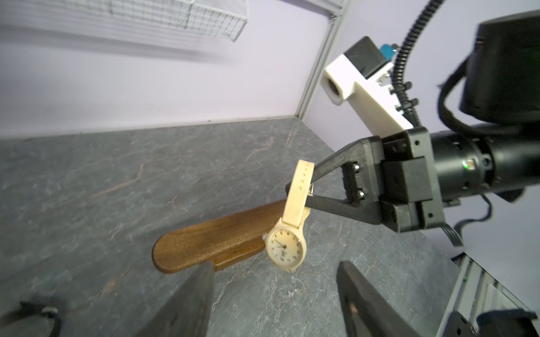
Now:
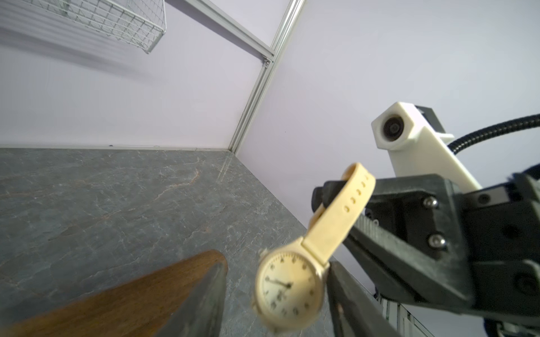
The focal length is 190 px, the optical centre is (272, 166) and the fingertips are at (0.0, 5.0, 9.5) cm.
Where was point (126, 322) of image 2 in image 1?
[249, 233]
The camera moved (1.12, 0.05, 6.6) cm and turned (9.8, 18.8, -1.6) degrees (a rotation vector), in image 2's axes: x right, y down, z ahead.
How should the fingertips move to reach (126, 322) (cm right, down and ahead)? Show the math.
Match in image 1: (249, 233)
Lens distortion: small
With the camera's turn undone = (249, 233) rotated by (-9.8, -18.8, 1.6) degrees = (172, 281)
Disparity in x = 172 - 126 = 46 px
Pixels from centre = 172 - 272 = -100 px
Depth = (focal length * move right - pixels from centre * move ahead) / disparity = (190 * 1.12 - (-100) * 6.6) / 46 = (212.8 - (-660)) / 46 = 872.8 / 46 = 19.0 cm
Right of the camera ~ -14.6 cm
Down from the camera ~ 14.7 cm
From the fingertips = (right, down, depth) - fingertips = (-14.6, 14.7, 19.0) - (0.0, 5.0, 9.5) = (-14.6, 9.7, 9.5) cm
Would the fingertips close on that exact spot? no
